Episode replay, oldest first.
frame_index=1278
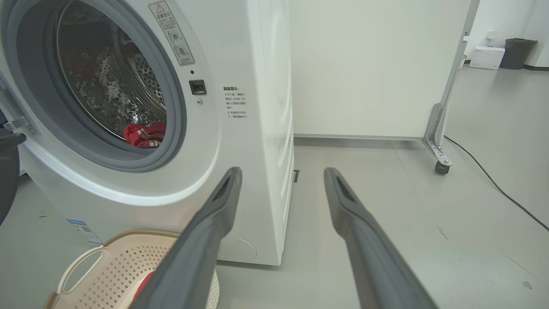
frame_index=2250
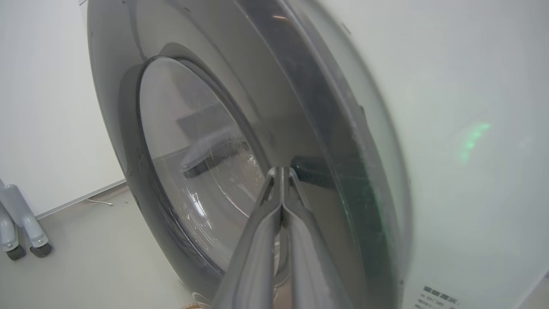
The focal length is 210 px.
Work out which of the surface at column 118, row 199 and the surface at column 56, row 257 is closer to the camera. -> The surface at column 56, row 257, it seems.
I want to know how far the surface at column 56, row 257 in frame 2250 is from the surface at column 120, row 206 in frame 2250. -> ~31.2 cm
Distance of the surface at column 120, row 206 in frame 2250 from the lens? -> Roughly 98.8 cm.
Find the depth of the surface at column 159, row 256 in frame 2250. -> That's 69.4 cm.
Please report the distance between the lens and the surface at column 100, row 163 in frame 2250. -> That's 91.6 cm.
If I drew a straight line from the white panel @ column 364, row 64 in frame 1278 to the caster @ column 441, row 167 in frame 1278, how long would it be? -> Best guess: 47.6 cm.
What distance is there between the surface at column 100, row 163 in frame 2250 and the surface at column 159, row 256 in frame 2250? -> approx 55.0 cm
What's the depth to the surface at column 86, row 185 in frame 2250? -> Estimated at 91.3 cm.
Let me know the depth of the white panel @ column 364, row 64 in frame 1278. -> It's about 76.9 cm away.
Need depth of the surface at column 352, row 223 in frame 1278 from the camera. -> About 8.1 cm.
